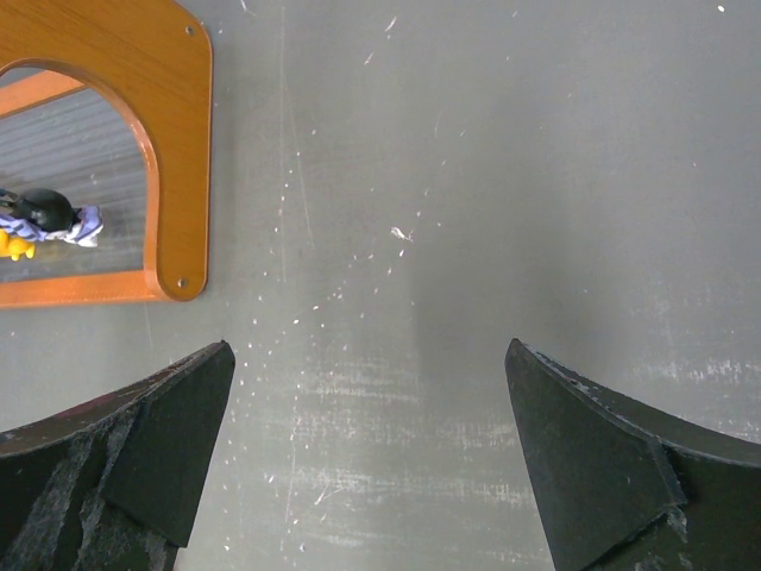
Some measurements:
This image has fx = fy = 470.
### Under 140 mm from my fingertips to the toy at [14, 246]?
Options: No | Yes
No

